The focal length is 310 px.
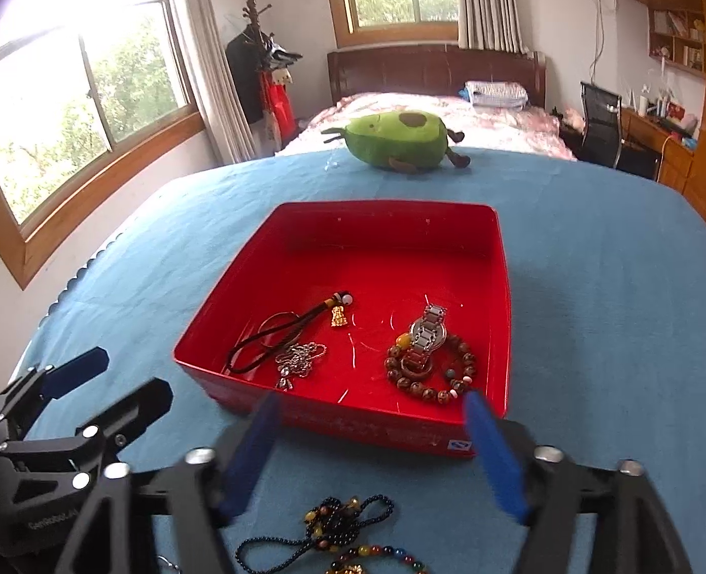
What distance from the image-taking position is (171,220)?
59.6cm

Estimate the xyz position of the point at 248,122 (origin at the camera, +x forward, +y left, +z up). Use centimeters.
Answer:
(199.3, 78.2, 122.9)

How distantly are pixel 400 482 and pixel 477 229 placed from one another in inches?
10.05

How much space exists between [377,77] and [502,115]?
1119 millimetres

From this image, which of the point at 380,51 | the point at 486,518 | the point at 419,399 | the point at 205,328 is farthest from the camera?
the point at 380,51

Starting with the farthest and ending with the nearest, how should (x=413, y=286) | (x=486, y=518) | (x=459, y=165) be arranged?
(x=459, y=165) → (x=413, y=286) → (x=486, y=518)

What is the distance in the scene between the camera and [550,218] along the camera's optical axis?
14.56 inches

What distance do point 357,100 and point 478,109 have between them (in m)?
0.93

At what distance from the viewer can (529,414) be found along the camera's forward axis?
20.1 cm

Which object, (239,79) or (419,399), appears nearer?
(419,399)

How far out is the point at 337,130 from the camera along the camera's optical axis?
52.5 centimetres

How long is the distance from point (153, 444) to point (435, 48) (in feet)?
9.21

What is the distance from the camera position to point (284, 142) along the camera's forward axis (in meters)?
2.21

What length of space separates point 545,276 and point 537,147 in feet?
5.15

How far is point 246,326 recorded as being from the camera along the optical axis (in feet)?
1.04

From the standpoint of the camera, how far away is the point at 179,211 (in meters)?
0.61

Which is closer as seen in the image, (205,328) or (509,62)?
(205,328)

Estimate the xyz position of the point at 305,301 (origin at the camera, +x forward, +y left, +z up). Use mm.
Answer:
(334, 52, -15)

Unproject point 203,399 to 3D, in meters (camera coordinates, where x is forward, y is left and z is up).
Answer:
(0.264, 0.147, -0.105)

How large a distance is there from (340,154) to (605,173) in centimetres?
58.0

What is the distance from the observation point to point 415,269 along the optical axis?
341 millimetres

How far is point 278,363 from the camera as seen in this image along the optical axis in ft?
0.91
